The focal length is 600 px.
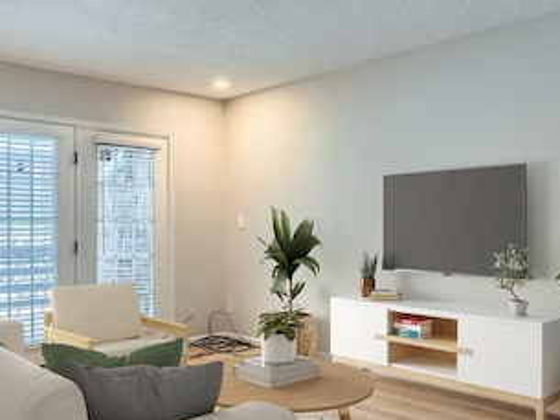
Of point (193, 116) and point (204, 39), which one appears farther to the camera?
point (193, 116)

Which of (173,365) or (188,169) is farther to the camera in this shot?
(188,169)

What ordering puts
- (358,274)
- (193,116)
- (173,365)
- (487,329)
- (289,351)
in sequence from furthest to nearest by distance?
1. (193,116)
2. (358,274)
3. (487,329)
4. (289,351)
5. (173,365)

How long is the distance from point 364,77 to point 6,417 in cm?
427

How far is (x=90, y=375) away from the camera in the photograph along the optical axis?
149 centimetres

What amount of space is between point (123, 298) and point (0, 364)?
2.60 m

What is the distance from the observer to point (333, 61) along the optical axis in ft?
16.4

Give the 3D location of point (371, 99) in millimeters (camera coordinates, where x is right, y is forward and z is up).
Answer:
(720, 5027, 891)

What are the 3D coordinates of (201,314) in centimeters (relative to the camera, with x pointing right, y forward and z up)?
(-81, 597, -106)

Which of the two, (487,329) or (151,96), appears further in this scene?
(151,96)

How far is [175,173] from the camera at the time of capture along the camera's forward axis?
5766 mm

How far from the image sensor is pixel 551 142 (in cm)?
409

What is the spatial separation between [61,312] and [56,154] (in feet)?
5.39

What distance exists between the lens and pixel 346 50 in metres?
4.70

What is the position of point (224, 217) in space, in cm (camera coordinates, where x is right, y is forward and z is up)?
(-59, 621, -8)

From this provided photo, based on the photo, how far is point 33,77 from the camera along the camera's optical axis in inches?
188

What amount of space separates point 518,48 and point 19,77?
3.71 m

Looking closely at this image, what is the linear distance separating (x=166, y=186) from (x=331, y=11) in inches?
99.6

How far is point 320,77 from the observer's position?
5.42m

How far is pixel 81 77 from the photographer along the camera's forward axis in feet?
16.7

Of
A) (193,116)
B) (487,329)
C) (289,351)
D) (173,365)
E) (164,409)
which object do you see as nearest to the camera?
(164,409)

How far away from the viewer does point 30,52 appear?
438 cm

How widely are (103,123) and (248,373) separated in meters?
3.13
